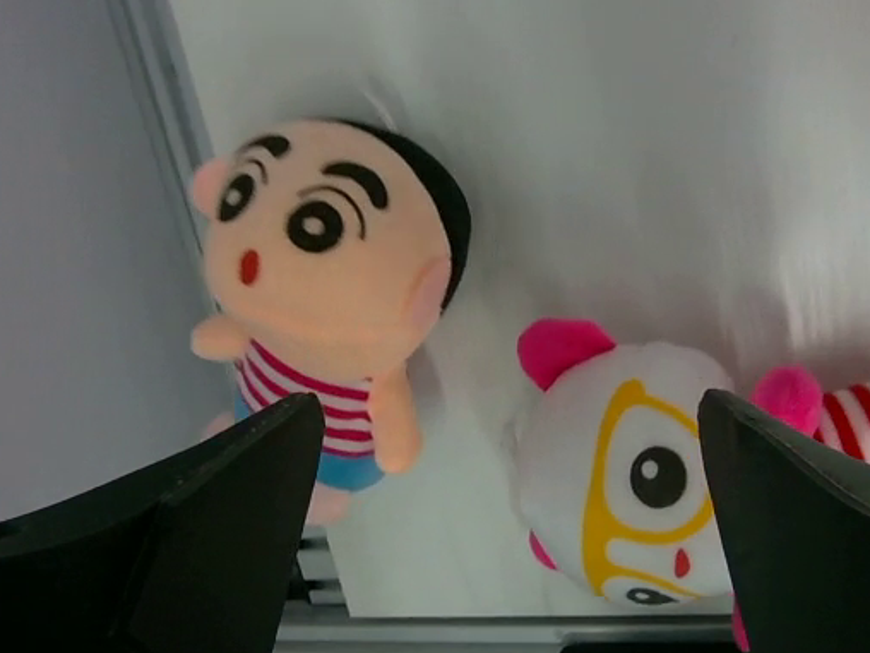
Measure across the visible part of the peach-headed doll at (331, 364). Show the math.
True size ≈ 18.9 cm
Edge pixels: (331, 120), (331, 520)
Size in the image = 520 - 120 = 400 px
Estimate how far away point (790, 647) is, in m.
0.101
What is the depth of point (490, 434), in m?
0.349
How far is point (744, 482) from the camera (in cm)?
12.1
